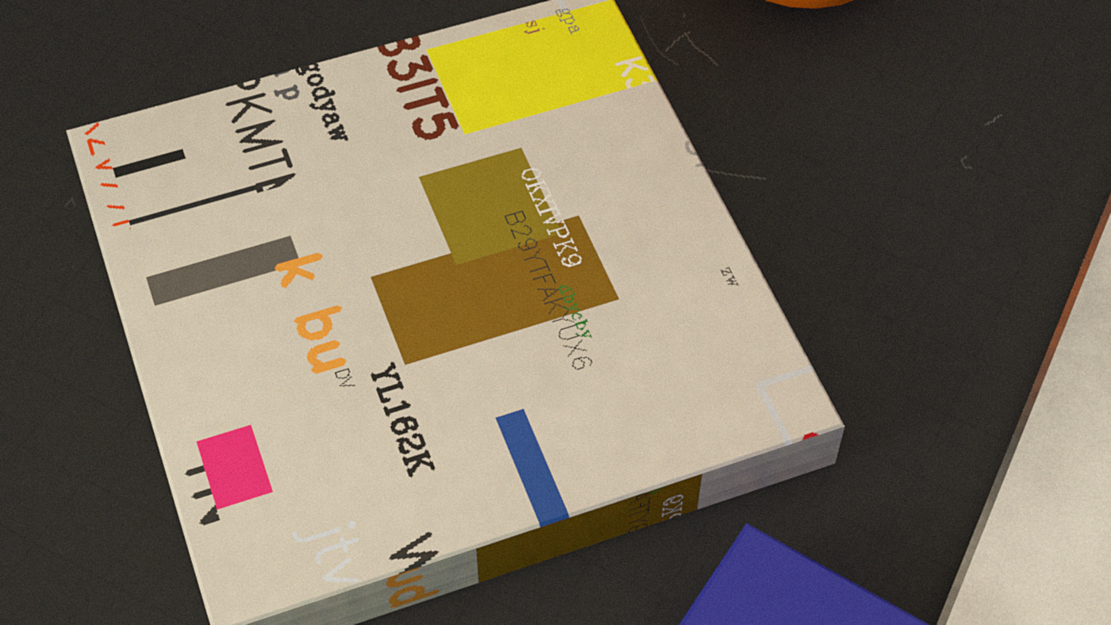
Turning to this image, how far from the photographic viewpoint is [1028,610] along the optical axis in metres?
0.445

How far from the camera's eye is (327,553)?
1.456 ft

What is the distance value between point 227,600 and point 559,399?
0.097 meters

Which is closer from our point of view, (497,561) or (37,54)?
(497,561)

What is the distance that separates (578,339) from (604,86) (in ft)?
0.290

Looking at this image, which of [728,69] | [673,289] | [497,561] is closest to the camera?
[497,561]

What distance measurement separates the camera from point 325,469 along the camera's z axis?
1.499 feet

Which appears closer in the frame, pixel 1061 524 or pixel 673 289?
pixel 1061 524

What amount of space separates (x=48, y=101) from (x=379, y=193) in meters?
0.118

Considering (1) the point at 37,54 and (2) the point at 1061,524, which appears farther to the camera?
(1) the point at 37,54

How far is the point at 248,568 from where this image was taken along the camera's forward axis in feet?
1.448

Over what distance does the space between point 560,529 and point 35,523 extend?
0.136 meters

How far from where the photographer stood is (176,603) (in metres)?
0.458

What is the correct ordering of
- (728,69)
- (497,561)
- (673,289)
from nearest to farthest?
(497,561)
(673,289)
(728,69)

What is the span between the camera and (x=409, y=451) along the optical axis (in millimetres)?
460

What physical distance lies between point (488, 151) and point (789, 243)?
0.089 metres

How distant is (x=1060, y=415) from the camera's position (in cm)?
47.6

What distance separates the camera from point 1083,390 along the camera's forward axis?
481 mm

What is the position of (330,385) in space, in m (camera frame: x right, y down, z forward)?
(-0.058, 0.019, 0.471)

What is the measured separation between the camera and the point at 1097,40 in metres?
0.568

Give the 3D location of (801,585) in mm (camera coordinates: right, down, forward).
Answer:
(58, 65, 434)

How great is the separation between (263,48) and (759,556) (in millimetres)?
233

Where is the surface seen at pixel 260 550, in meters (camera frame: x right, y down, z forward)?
(-0.071, 0.057, 0.444)
